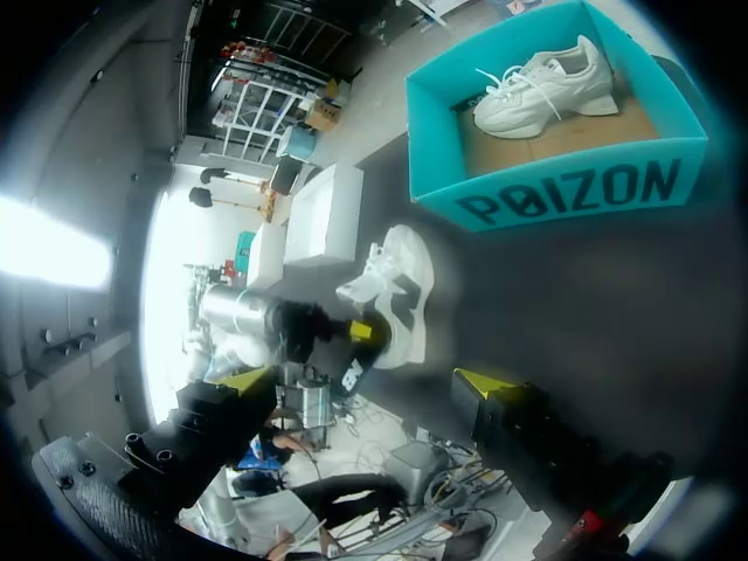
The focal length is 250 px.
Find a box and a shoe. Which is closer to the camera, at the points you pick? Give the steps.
Box: pixel (323, 116), depth ≈ 268.4 cm
Shoe: pixel (395, 279), depth ≈ 45.3 cm
Comparison: 45.3 < 268.4
Closer to the camera: shoe
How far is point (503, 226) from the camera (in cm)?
34.6
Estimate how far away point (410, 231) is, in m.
0.48
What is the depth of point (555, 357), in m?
0.26
